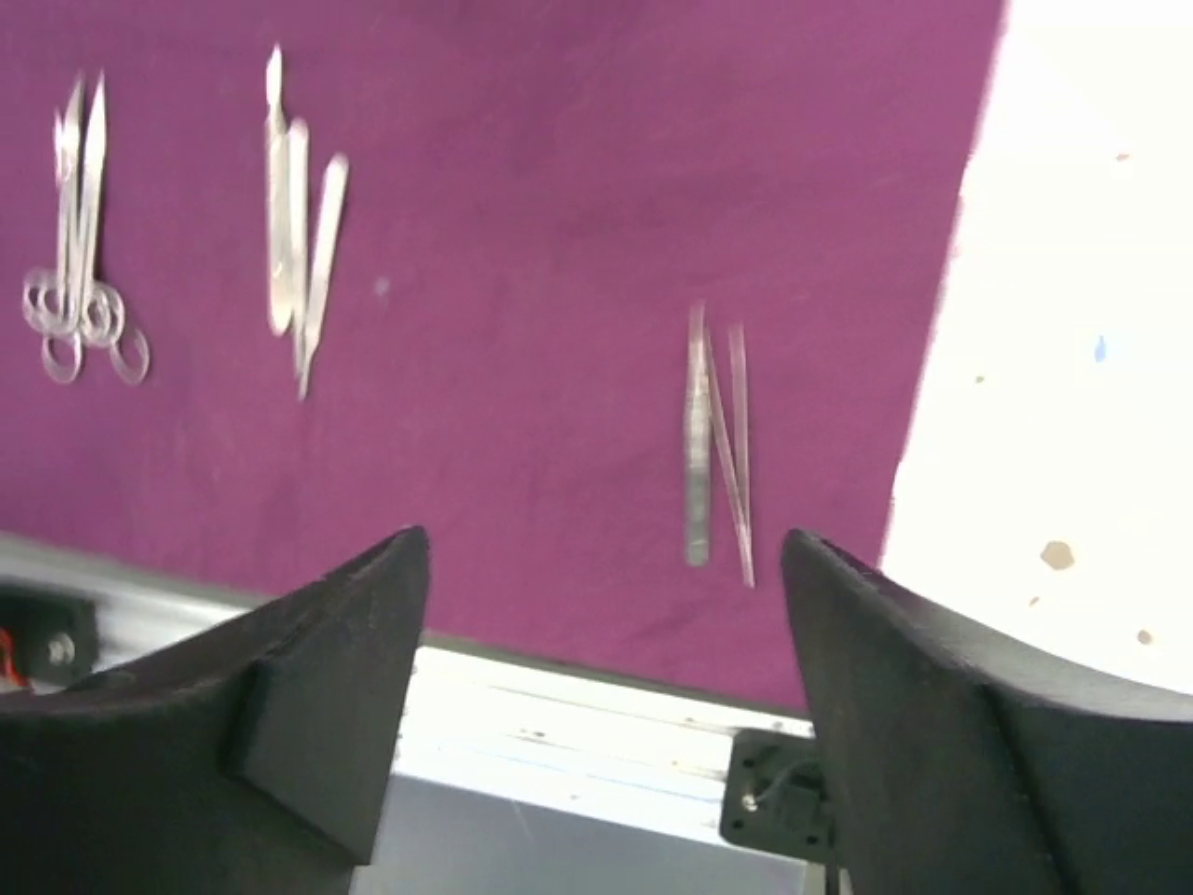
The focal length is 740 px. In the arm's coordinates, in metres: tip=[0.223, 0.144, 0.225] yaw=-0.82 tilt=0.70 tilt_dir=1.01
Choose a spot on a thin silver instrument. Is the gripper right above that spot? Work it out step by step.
Thin silver instrument: at (698, 457)
Spot straight below the gripper: (705, 404)
Gap right in the picture ≈ -0.003 m
Gap up in the picture ≈ -0.026 m
Picture right, in the arm's axes = (cos(yaw), sin(yaw)) = (cos(-0.82), sin(-0.82)) = (0.682, -0.731)
Picture up, in the arm's axes = (-sin(yaw), cos(yaw)) = (0.731, 0.682)
Move = gap right · picture right + gap up · picture up = -0.003 · (0.682, -0.731) + (-0.026) · (0.731, 0.682) = (-0.021, -0.016) m
New position = tip + move = (0.223, 0.144) + (-0.021, -0.016) = (0.202, 0.128) m
Distance to move = √((-0.021)² + (-0.016)²) = 0.026 m
Lined up (within 0.02 m)? 0.026 ≥ 0.02, so no
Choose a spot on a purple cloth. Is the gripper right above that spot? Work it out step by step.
Purple cloth: at (578, 168)
Spot straight below the gripper: (705, 404)
Gap right in the picture ≈ -0.062 m
Gap up in the picture ≈ 0.111 m
Picture right, in the arm's axes = (cos(yaw), sin(yaw)) = (cos(-0.82), sin(-0.82)) = (0.682, -0.731)
Picture up, in the arm's axes = (-sin(yaw), cos(yaw)) = (0.731, 0.682)
Move = gap right · picture right + gap up · picture up = -0.062 · (0.682, -0.731) + 0.111 · (0.731, 0.682) = (0.039, 0.121) m
New position = tip + move = (0.223, 0.144) + (0.039, 0.121) = (0.262, 0.265) m
Distance to move = √(0.039² + 0.121²) = 0.127 m
Lined up (within 0.02 m)? 0.127 ≥ 0.02, so no
